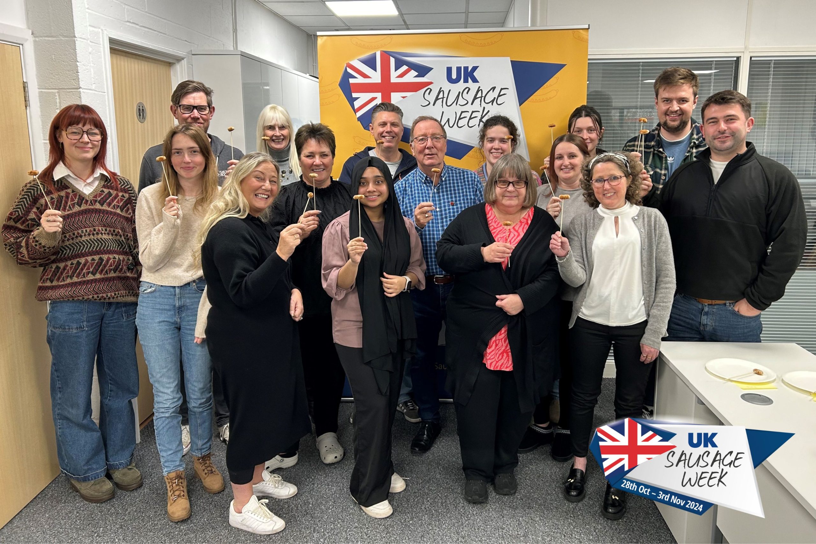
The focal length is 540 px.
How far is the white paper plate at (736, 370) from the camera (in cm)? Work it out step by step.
Edges: (705, 366), (776, 376)
Actual span ~ 26.6 cm
Apparent span = sqrt((776 - 705)**2 + (376 - 366)**2) = 72 px
Distance = focal length * actual span / apparent span = 540 * 26.6 / 72 = 199.5 cm
